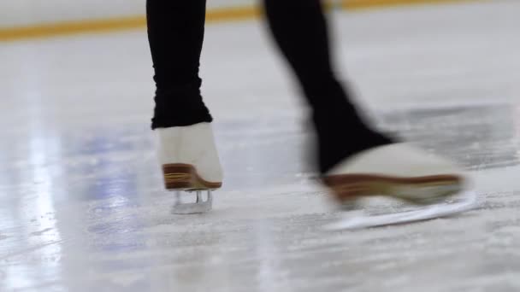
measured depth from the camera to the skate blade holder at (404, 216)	2.55m.
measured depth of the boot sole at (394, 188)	2.49m.
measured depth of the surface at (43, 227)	2.80m.
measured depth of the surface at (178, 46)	2.79m.
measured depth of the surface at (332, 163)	2.48m.
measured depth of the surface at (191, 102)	2.78m.
